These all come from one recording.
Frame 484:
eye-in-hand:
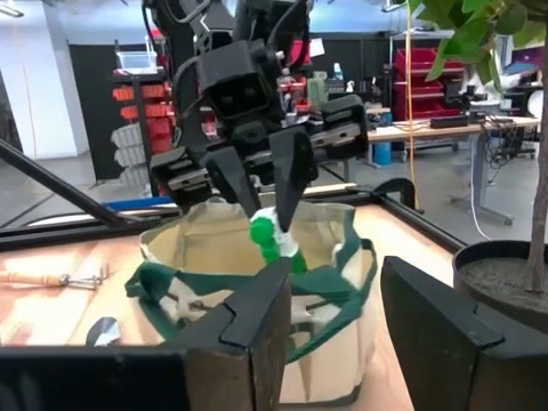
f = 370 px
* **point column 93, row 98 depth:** 383 centimeters
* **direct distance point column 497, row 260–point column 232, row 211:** 24 centimeters
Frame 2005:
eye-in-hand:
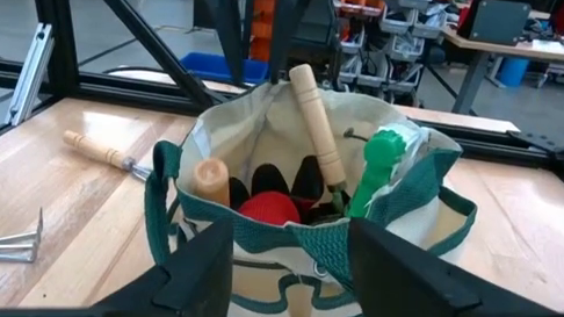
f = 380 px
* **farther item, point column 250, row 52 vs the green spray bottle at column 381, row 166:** point column 250, row 52
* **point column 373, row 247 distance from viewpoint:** 9 centimeters
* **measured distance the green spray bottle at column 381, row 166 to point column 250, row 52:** 254 centimeters
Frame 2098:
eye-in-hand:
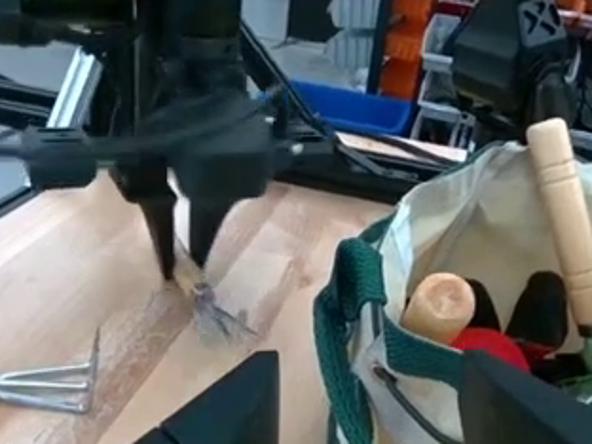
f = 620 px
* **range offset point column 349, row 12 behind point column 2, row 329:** 225 centimeters
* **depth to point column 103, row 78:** 57 centimeters
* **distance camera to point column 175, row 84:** 33 centimeters
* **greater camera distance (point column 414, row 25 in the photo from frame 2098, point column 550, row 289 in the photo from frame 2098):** point column 414, row 25 in the photo from frame 2098
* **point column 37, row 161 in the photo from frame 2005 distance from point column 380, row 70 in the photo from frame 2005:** 194 centimeters
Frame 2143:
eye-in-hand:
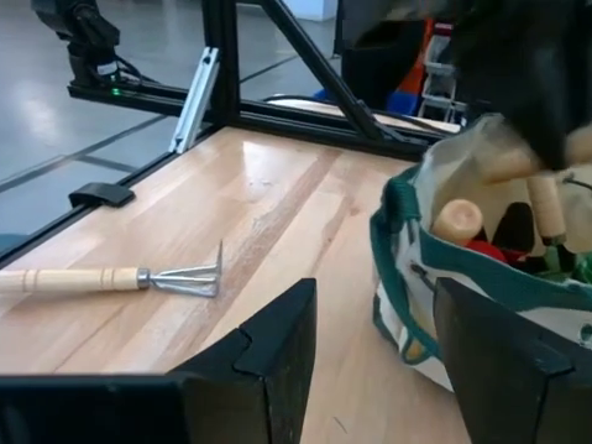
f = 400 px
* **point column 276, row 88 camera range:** 321 centimeters
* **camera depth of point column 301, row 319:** 8 centimeters
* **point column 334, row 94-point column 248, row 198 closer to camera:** point column 248, row 198
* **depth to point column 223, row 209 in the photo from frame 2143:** 41 centimeters
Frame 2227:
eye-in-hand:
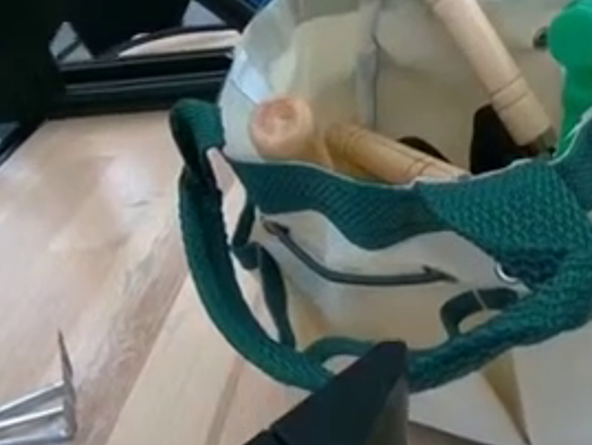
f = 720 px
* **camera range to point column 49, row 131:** 58 centimeters
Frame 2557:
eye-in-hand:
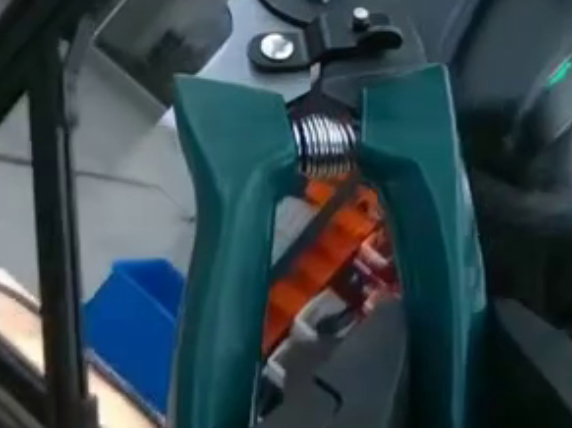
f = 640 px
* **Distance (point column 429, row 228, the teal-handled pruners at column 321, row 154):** 2 centimeters
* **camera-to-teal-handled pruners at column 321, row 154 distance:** 11 centimeters
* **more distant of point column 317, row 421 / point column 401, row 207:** point column 401, row 207
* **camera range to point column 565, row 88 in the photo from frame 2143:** 18 centimeters
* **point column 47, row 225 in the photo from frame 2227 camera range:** 46 centimeters
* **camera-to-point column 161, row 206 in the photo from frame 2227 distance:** 45 centimeters
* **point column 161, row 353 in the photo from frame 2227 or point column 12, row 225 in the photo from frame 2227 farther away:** point column 12, row 225 in the photo from frame 2227
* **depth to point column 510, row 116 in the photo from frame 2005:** 307 centimeters
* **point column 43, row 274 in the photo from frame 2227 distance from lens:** 42 centimeters
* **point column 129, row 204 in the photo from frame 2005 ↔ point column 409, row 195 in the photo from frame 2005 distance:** 27 centimeters
